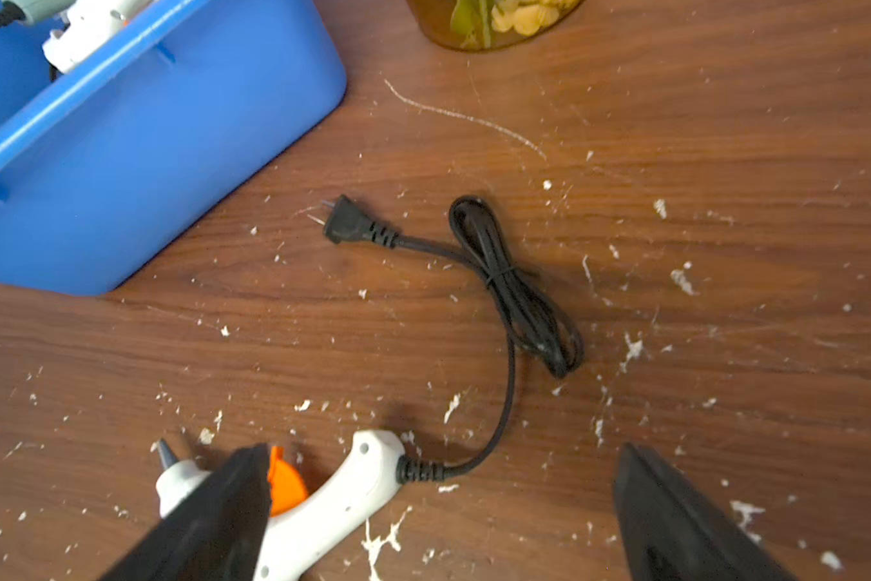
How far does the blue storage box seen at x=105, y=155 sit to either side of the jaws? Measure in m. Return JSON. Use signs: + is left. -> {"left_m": 0.192}
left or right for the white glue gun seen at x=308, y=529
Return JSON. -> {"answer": "left"}
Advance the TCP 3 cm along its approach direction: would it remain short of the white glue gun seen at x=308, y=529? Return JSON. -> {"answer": true}
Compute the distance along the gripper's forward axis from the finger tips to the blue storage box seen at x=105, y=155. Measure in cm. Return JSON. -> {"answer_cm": 17.7}
